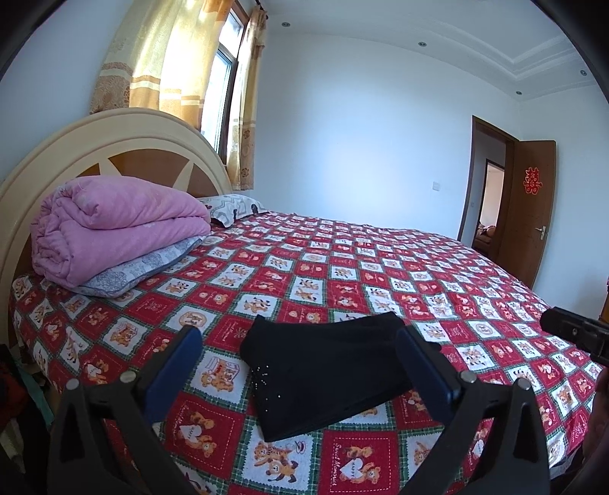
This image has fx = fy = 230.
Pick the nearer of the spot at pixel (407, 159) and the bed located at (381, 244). The bed located at (381, 244).
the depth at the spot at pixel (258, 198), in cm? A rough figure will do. 246 centimetres.
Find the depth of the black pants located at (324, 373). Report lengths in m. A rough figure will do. 0.27 metres.
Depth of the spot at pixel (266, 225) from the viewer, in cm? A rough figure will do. 114 centimetres.
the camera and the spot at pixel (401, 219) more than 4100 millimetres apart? No.
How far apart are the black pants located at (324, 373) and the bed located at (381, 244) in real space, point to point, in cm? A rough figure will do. 90 centimetres.
